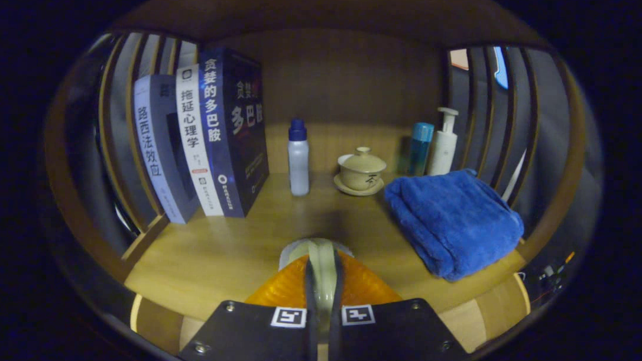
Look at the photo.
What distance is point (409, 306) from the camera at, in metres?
0.059

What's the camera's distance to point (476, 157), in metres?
0.274

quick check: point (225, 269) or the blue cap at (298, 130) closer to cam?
point (225, 269)

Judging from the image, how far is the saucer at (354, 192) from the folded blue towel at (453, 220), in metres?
0.178

